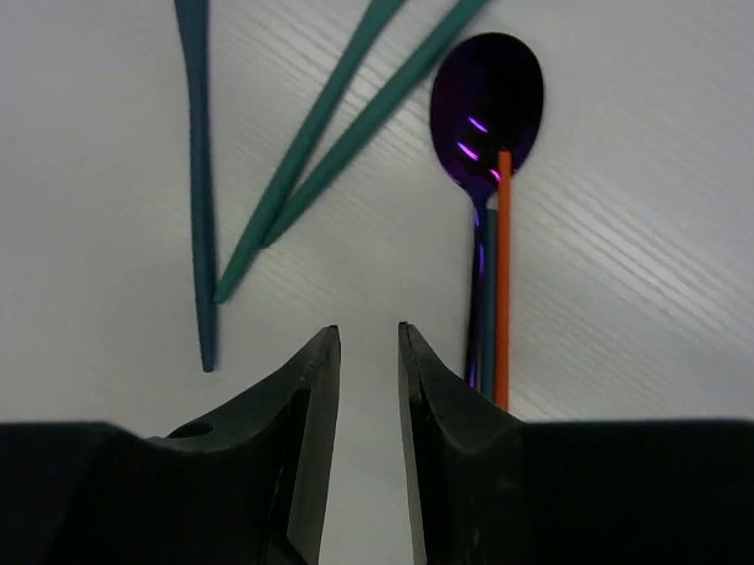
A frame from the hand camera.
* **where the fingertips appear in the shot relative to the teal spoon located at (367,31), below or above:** below
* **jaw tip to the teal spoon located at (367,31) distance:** 4.3 inches
